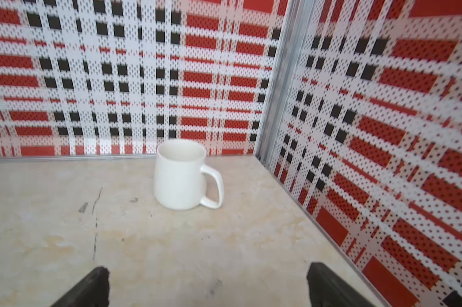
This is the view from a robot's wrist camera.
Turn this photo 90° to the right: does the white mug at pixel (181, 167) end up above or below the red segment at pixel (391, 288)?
above
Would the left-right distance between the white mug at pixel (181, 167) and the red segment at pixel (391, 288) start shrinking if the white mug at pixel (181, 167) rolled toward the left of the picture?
no
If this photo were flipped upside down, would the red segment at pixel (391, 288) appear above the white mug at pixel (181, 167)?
yes
